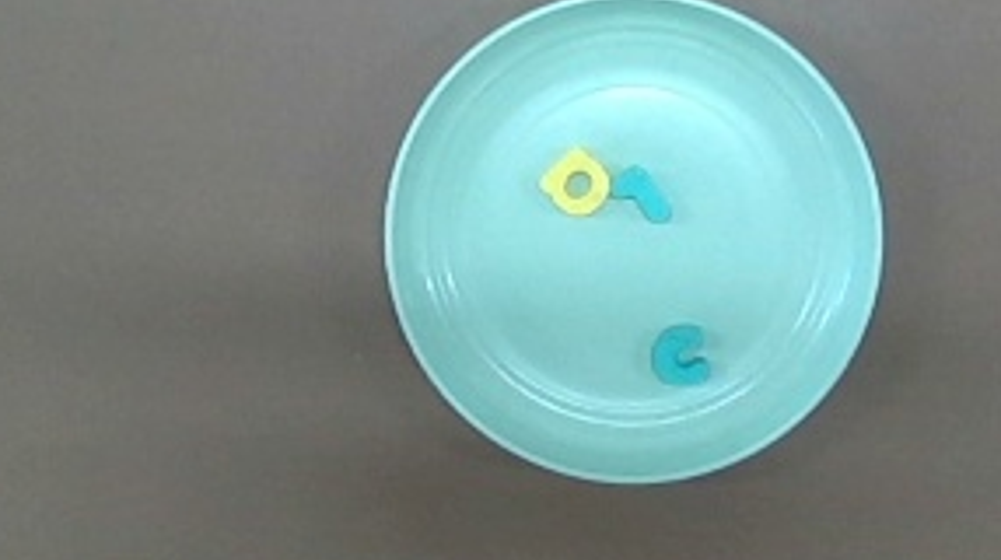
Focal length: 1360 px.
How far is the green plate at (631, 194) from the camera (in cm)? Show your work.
True span ~ 19.6 cm
Edges: (386, 236), (880, 236)
Apparent span = 880 - 386 = 494 px
Depth = focal length * true span / apparent span = 1360 * 19.6 / 494 = 54.0 cm
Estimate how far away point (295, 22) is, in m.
0.563
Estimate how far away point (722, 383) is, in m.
0.558
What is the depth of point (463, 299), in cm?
55.7
